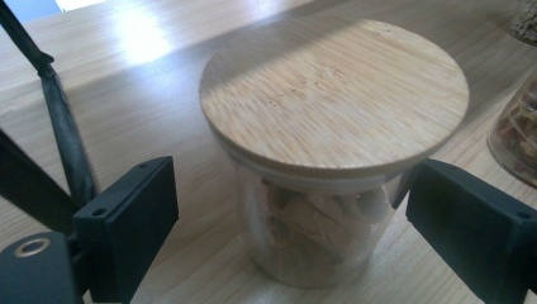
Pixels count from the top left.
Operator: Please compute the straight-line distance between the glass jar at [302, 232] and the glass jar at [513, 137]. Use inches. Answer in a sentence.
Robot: I'd say 5.5 in.
